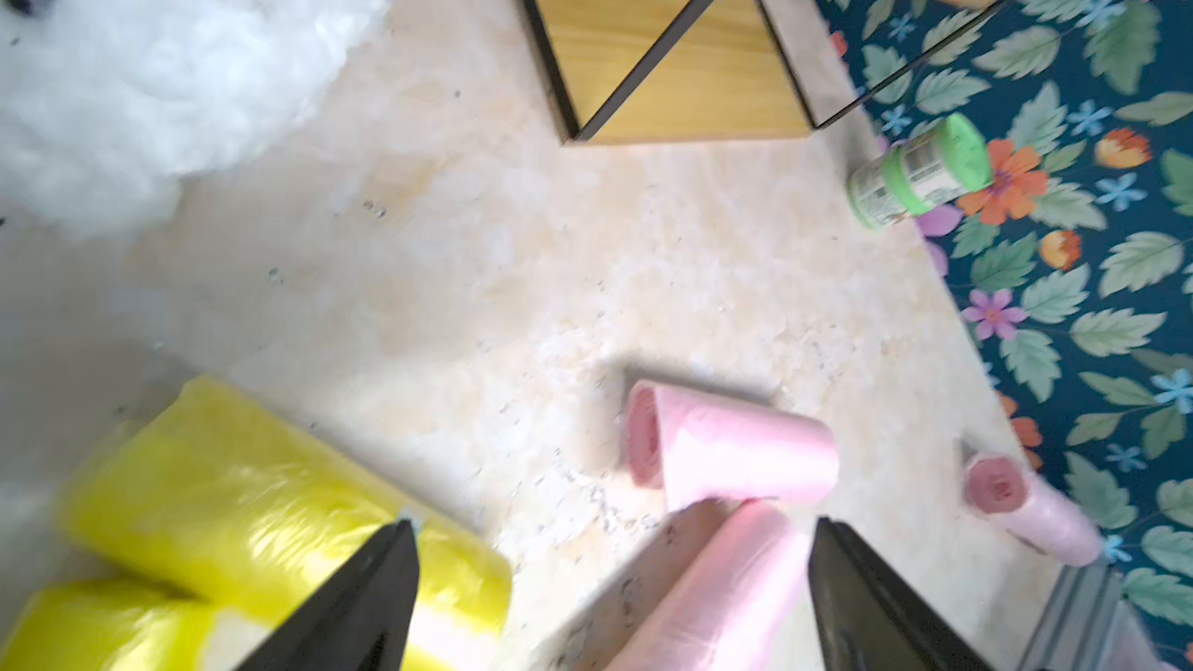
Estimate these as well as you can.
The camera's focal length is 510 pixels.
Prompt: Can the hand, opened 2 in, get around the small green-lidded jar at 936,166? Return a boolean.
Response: false

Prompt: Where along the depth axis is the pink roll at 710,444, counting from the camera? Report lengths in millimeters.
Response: 267 mm

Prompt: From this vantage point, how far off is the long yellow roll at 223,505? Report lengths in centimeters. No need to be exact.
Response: 16 cm

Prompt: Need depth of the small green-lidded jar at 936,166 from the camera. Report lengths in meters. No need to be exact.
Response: 0.45 m

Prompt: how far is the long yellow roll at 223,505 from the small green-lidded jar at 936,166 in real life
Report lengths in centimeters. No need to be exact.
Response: 52 cm

